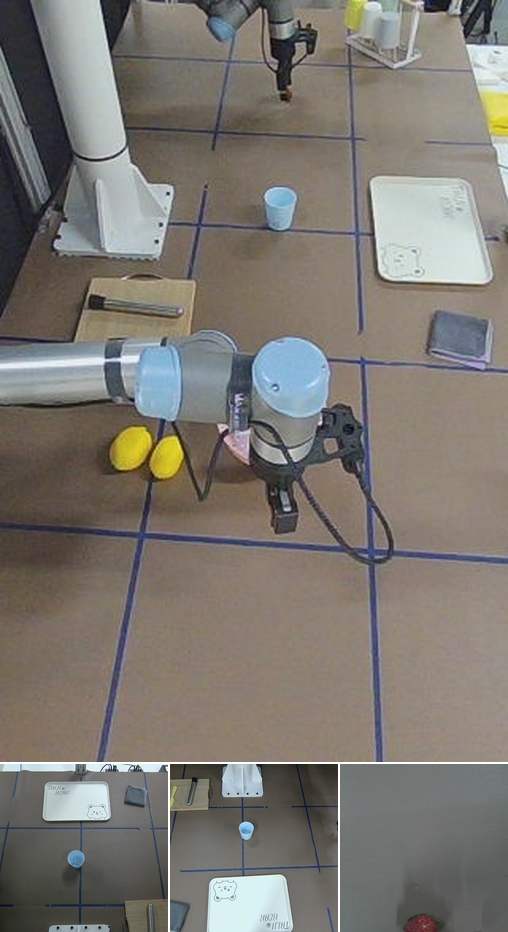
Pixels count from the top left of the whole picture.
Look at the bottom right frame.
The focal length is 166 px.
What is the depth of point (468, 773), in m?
0.180
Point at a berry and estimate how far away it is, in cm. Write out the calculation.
Position in the image: (420, 924)
Edges: (407, 923), (435, 923)
Size in the image = 435 - 407 = 28 px
Physical size ~ 2.6 cm
Depth = focal length * physical size / size in the image = 166 * 2.6 / 28 = 15.4 cm
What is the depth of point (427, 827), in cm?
17.5
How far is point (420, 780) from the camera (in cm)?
18.0
